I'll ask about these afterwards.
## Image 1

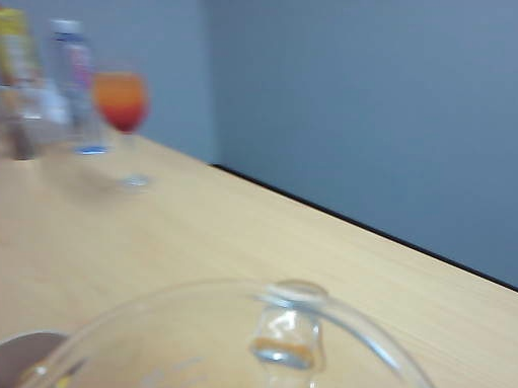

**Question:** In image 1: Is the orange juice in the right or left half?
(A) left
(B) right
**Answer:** A

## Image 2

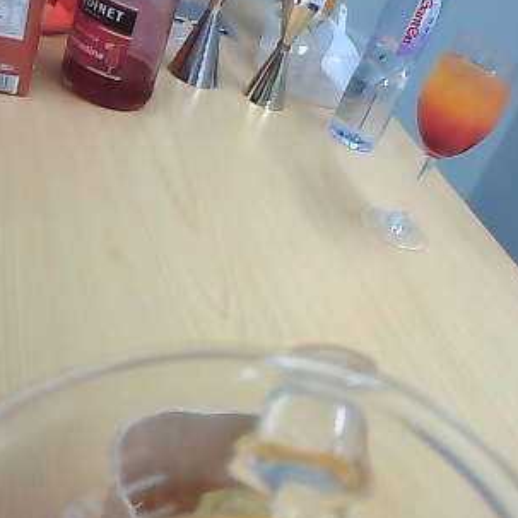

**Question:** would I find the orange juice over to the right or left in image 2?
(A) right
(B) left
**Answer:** A

